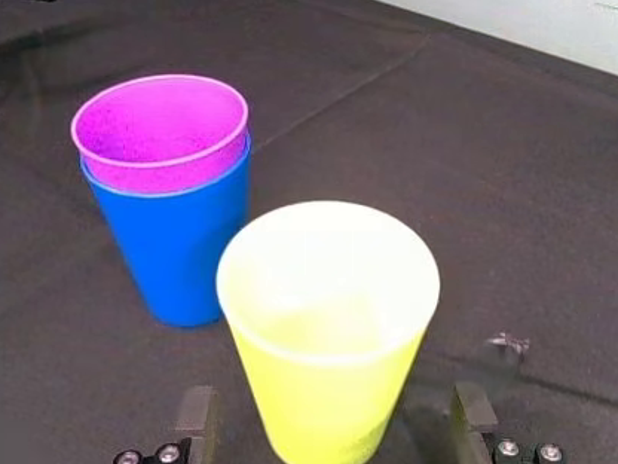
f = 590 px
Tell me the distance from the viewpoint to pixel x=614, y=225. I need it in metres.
That's 0.310 metres.
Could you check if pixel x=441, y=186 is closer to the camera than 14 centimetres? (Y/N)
N
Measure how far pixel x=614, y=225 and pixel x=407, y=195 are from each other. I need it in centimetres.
~10.9 centimetres
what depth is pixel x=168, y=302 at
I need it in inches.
About 9.7 inches from the camera.
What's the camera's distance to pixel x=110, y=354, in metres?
It's about 0.248 metres away.
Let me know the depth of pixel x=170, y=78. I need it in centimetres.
23.5 centimetres or so.
